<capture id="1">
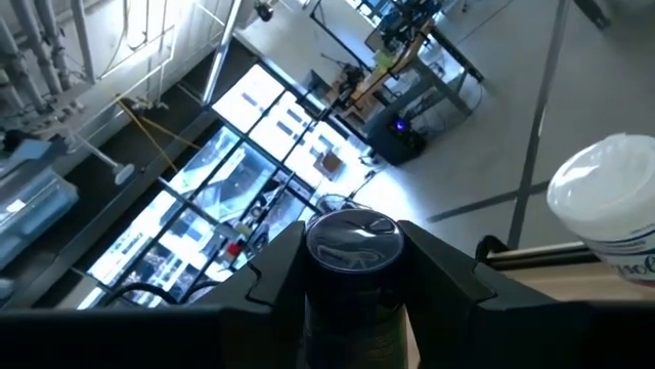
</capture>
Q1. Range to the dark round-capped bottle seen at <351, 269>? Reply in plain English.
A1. The camera is separated from the dark round-capped bottle seen at <351, 269> by 0.08 m.

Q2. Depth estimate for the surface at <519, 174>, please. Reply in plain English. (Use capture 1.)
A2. From the lens, the surface at <519, 174> is about 2.08 m away.

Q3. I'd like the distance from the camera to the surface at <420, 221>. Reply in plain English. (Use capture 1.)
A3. The surface at <420, 221> appears at a camera distance of 2.70 m.

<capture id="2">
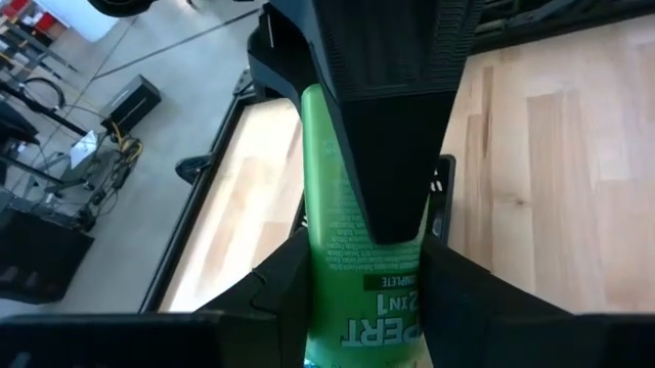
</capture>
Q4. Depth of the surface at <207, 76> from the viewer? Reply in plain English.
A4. The surface at <207, 76> sits 2.79 m from the camera.

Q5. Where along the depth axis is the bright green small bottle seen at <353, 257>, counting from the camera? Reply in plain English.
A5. The camera is separated from the bright green small bottle seen at <353, 257> by 0.09 m.

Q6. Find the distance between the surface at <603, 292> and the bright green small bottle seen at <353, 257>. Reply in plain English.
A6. The surface at <603, 292> and the bright green small bottle seen at <353, 257> are 0.25 m apart.

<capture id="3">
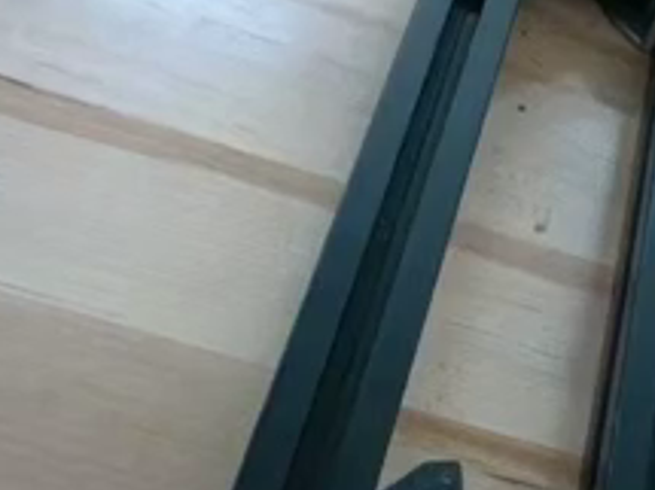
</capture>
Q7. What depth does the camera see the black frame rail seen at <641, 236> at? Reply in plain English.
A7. The black frame rail seen at <641, 236> has a depth from the camera of 0.17 m.

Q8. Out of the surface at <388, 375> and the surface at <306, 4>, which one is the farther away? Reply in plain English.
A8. As for the surface at <388, 375> and the surface at <306, 4>, the farther away is the surface at <306, 4>.

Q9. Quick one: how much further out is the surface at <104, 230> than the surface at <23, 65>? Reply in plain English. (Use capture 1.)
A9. The range offset of the surface at <104, 230> beyond the surface at <23, 65> is 1.62 m.

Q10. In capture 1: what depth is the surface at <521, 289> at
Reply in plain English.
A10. By my estimate, the surface at <521, 289> is 0.06 m from the camera.

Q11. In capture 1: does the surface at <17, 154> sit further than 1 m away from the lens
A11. Yes.

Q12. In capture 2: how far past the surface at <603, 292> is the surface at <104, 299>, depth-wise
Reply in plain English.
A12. Along the optical axis, the surface at <104, 299> is offset behind the surface at <603, 292> by 1.68 m.

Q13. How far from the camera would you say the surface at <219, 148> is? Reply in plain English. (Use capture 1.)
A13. The surface at <219, 148> sits 4.71 m from the camera.

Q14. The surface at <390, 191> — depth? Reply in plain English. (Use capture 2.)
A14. The estimated depth of the surface at <390, 191> from the camera is 0.08 m.

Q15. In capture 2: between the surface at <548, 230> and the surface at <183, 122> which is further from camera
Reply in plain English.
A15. Ranking the surface at <548, 230> and the surface at <183, 122> by depth, the farther comes out as the surface at <183, 122>.

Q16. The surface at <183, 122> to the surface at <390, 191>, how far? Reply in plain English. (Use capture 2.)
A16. The straight-line distance between the surface at <183, 122> and the surface at <390, 191> is 2.81 m.

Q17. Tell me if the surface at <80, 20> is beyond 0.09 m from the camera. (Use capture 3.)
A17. Yes.

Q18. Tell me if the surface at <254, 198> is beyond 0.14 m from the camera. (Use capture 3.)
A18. Yes.

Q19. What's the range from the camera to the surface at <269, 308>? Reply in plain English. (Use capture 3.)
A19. Seen from the camera, the surface at <269, 308> lies at a depth of 0.17 m.

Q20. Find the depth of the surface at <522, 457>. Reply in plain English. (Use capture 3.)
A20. The photo places the surface at <522, 457> at a depth of 0.16 m.

